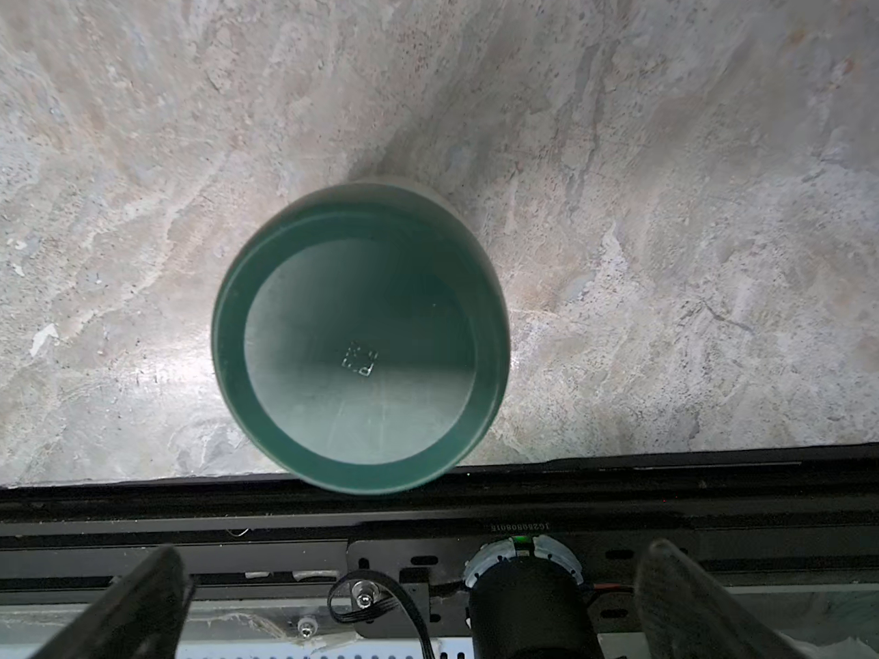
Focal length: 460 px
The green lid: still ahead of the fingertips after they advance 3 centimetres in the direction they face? yes
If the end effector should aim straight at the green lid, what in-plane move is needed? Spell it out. left: one centimetre, up: three centimetres
